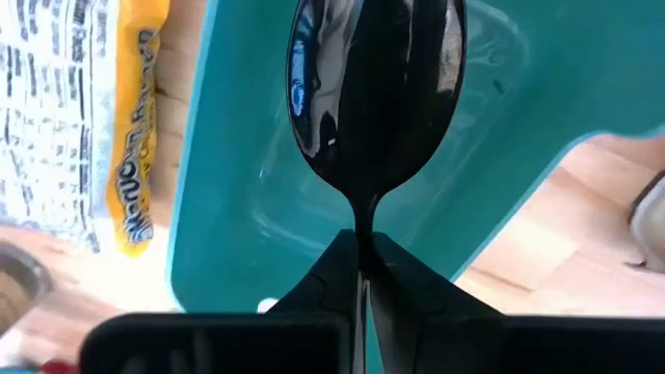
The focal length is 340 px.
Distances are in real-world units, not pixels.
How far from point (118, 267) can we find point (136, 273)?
0.039 ft

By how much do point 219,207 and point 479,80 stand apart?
11.0cm

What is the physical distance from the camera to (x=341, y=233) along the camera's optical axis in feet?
0.338

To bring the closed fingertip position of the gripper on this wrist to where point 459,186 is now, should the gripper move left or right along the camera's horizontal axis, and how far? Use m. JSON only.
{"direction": "right", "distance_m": 0.042}

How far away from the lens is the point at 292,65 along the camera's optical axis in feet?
0.274

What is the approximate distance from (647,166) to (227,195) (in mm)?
172

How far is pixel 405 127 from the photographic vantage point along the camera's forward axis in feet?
0.285

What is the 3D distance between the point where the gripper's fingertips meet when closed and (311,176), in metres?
0.057

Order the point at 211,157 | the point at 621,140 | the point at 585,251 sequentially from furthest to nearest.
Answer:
the point at 585,251, the point at 621,140, the point at 211,157

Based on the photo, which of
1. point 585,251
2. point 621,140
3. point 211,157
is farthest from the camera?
point 585,251

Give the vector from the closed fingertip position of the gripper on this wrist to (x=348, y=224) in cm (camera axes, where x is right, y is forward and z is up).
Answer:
(-0.3, 5.8, 0.1)

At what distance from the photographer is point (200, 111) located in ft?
0.300

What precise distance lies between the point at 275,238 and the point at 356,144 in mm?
101

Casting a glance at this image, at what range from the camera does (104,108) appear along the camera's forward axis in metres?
0.118

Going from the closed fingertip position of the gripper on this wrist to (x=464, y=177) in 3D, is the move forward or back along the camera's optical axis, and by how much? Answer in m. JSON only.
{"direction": "forward", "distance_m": 0.028}

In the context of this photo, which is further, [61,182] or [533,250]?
[533,250]

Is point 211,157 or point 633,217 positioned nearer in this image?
point 211,157

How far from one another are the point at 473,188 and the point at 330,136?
71 mm

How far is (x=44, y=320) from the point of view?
0.262 meters

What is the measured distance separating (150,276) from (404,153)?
0.198 metres

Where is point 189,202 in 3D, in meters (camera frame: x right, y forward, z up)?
(-0.047, 0.109, -0.004)

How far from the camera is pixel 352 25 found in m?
0.078

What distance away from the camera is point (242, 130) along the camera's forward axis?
128mm

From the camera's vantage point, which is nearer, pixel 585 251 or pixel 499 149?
pixel 499 149

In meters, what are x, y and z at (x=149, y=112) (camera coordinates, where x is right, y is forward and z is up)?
(-0.076, 0.139, 0.032)

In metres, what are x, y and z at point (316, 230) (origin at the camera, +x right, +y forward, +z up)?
(-0.008, 0.172, -0.021)

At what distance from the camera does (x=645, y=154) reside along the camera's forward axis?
133 millimetres
